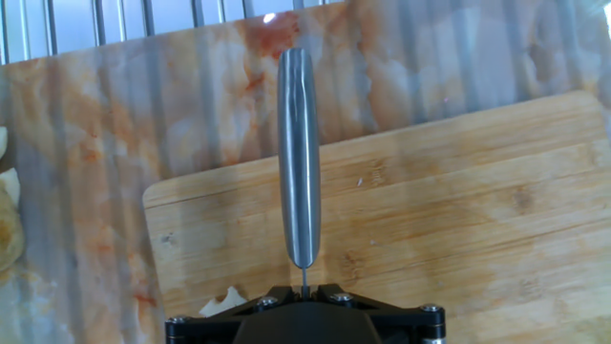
Find the depth of the point at column 17, row 307.
(A) 8.4 cm
(B) 16.7 cm
(C) 33.3 cm
(D) 4.2 cm
Answer: (C) 33.3 cm
Not the pixel distance, the real one: how far is the point at column 434, row 143 from the point at column 433, row 271?
(A) 9.1 cm
(B) 2.5 cm
(C) 4.8 cm
(D) 1.3 cm
Answer: (A) 9.1 cm
Please determine how far apart the point at column 393, row 125 and the point at column 121, row 193 are.
(A) 73.8 cm
(B) 11.7 cm
(C) 21.6 cm
(D) 39.9 cm
Answer: (C) 21.6 cm
The point at column 434, row 143 — depth?
(A) 63.0 cm
(B) 31.1 cm
Answer: (B) 31.1 cm
How far from the camera would you say the point at column 206, row 247 is?
(A) 56.8 cm
(B) 31.3 cm
(C) 103.1 cm
(D) 187.1 cm
Answer: (B) 31.3 cm
